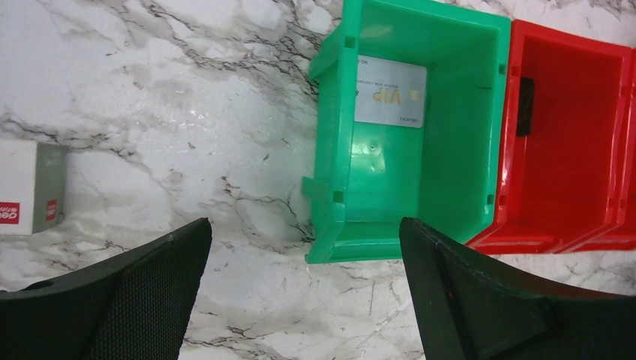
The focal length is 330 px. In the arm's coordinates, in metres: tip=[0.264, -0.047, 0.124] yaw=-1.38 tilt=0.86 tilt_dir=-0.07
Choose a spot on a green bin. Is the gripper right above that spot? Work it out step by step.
Green bin: at (396, 172)
Going straight down, the gripper lands at: (268, 199)
Gap right in the picture ≈ 0.113 m
Gap up in the picture ≈ 0.021 m
Picture right, in the arm's axes = (cos(yaw), sin(yaw)) = (cos(-1.38), sin(-1.38)) = (0.190, -0.982)
Picture up, in the arm's axes = (-sin(yaw), cos(yaw)) = (0.982, 0.190)
Move = gap right × picture right + gap up × picture up = 0.113 × (0.190, -0.982) + 0.021 × (0.982, 0.190) = (0.042, -0.107) m
Target = tip + move = (0.264, -0.047) + (0.042, -0.107) = (0.306, -0.154) m
Length of the move = √(0.042² + (-0.107)²) = 0.115 m
Lined up (within 0.02 m)? 0.115 ≥ 0.02, so no
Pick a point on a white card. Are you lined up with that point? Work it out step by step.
White card: at (391, 80)
Going straight down, the gripper lands at: (268, 199)
Gap right in the picture ≈ 0.107 m
Gap up in the picture ≈ 0.101 m
Picture right, in the arm's axes = (cos(yaw), sin(yaw)) = (cos(-1.38), sin(-1.38)) = (0.190, -0.982)
Picture up, in the arm's axes = (-sin(yaw), cos(yaw)) = (0.982, 0.190)
Move = gap right × picture right + gap up × picture up = 0.107 × (0.190, -0.982) + 0.101 × (0.982, 0.190) = (0.120, -0.086) m
Target = tip + move = (0.264, -0.047) + (0.120, -0.086) = (0.384, -0.133) m
Length of the move = √(0.120² + (-0.086)²) = 0.148 m
Lined up (within 0.02 m)? 0.148 ≥ 0.02, so no
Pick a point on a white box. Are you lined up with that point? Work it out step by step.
White box: at (31, 159)
Going straight down, the gripper lands at: (268, 199)
Gap right in the picture ≈ -0.139 m
Gap up in the picture ≈ 0.031 m
Picture right, in the arm's axes = (cos(yaw), sin(yaw)) = (cos(-1.38), sin(-1.38)) = (0.190, -0.982)
Picture up, in the arm's axes = (-sin(yaw), cos(yaw)) = (0.982, 0.190)
Move = gap right × picture right + gap up × picture up = -0.139 × (0.190, -0.982) + 0.031 × (0.982, 0.190) = (0.004, 0.142) m
Target = tip + move = (0.264, -0.047) + (0.004, 0.142) = (0.268, 0.095) m
Length of the move = √(0.004² + 0.142²) = 0.142 m
Lined up (within 0.02 m)? 0.142 ≥ 0.02, so no
